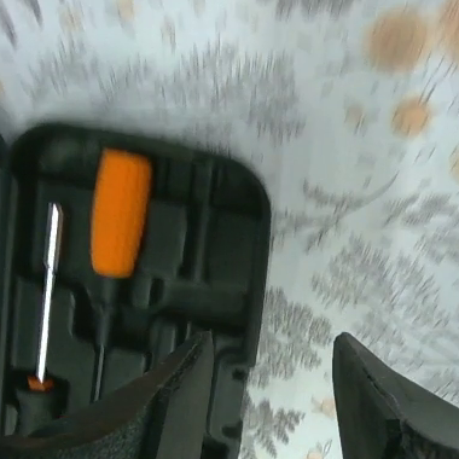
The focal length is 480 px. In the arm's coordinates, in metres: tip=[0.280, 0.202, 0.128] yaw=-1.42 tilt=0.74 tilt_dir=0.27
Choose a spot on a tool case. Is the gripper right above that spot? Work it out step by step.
Tool case: pixel (198, 280)
Where the gripper would land: (298, 288)
Offset right in the image ~ -0.050 m
Offset up in the image ~ 0.008 m
Image right, in the arm's axes = (cos(yaw), sin(yaw)) = (cos(-1.42), sin(-1.42)) = (0.150, -0.989)
Image up, in the arm's axes = (-sin(yaw), cos(yaw)) = (0.989, 0.150)
Move = offset right * image right + offset up * image up = -0.050 * (0.150, -0.989) + 0.008 * (0.989, 0.150) = (0.000, 0.051) m
Goal = tip + move = (0.280, 0.202) + (0.000, 0.051) = (0.280, 0.253) m
Length of the move = sqrt(0.000**2 + 0.051**2) = 0.051 m
Lined up (within 0.02 m)? 0.051 >= 0.02, so no
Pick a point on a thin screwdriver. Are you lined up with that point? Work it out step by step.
Thin screwdriver: pixel (40, 395)
Where the gripper would land: (298, 288)
Offset right in the image ~ -0.142 m
Offset up in the image ~ -0.057 m
Image right, in the arm's axes = (cos(yaw), sin(yaw)) = (cos(-1.42), sin(-1.42)) = (0.150, -0.989)
Image up, in the arm's axes = (-sin(yaw), cos(yaw)) = (0.989, 0.150)
Move = offset right * image right + offset up * image up = -0.142 * (0.150, -0.989) + (-0.057) * (0.989, 0.150) = (-0.078, 0.132) m
Goal = tip + move = (0.280, 0.202) + (-0.078, 0.132) = (0.202, 0.334) m
Length of the move = sqrt((-0.078)**2 + 0.132**2) = 0.153 m
Lined up (within 0.02 m)? 0.153 >= 0.02, so no
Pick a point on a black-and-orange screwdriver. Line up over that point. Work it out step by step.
Black-and-orange screwdriver: pixel (122, 186)
Where the gripper would land: (298, 288)
Offset right in the image ~ -0.087 m
Offset up in the image ~ 0.056 m
Image right, in the arm's axes = (cos(yaw), sin(yaw)) = (cos(-1.42), sin(-1.42)) = (0.150, -0.989)
Image up, in the arm's axes = (-sin(yaw), cos(yaw)) = (0.989, 0.150)
Move = offset right * image right + offset up * image up = -0.087 * (0.150, -0.989) + 0.056 * (0.989, 0.150) = (0.042, 0.094) m
Goal = tip + move = (0.280, 0.202) + (0.042, 0.094) = (0.322, 0.296) m
Length of the move = sqrt(0.042**2 + 0.094**2) = 0.103 m
Lined up before the move (within 0.02 m)? 0.103 >= 0.02, so no
